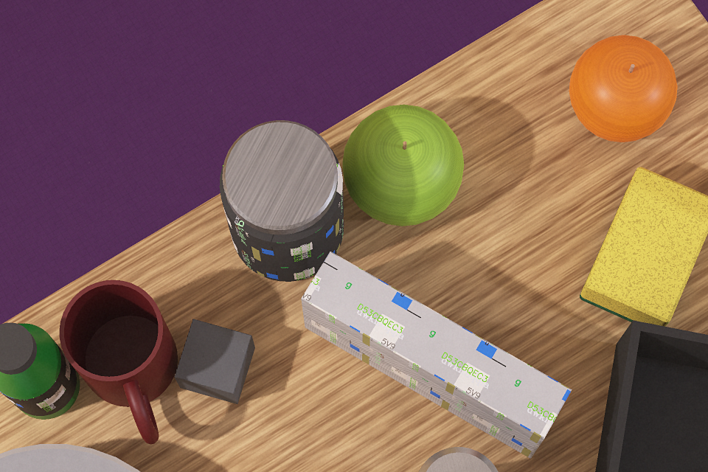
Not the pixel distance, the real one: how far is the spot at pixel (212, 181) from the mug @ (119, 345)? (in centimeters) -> 103.7 cm
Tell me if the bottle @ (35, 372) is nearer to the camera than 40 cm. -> Nope
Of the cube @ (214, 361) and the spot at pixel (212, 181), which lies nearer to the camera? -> The cube @ (214, 361)
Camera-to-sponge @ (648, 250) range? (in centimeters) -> 116.6 cm
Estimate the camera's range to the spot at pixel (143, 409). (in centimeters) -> 109.6 cm
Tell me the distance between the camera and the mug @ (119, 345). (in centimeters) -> 118.4 cm
